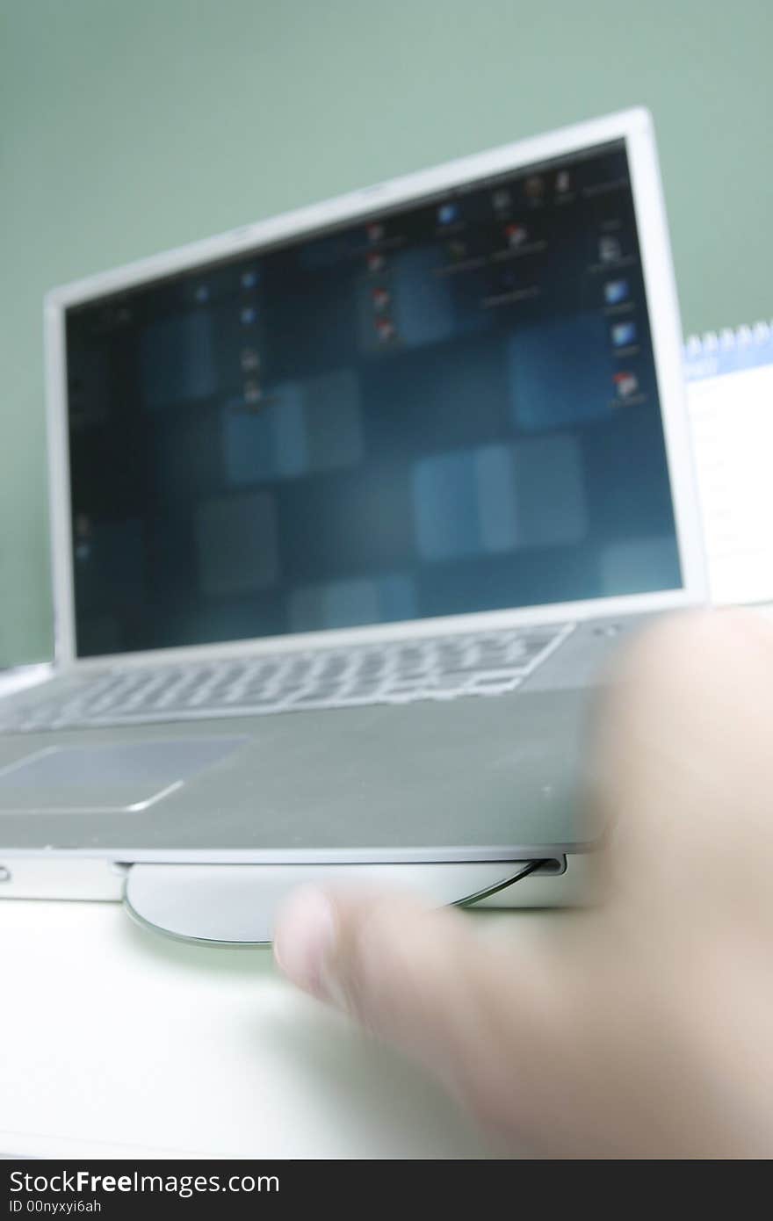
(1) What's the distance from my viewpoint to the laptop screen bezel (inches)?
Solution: 21.2 inches
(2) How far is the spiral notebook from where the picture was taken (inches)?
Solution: 20.4 inches
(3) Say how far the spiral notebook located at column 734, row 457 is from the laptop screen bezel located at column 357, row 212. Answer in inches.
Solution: 9.3 inches
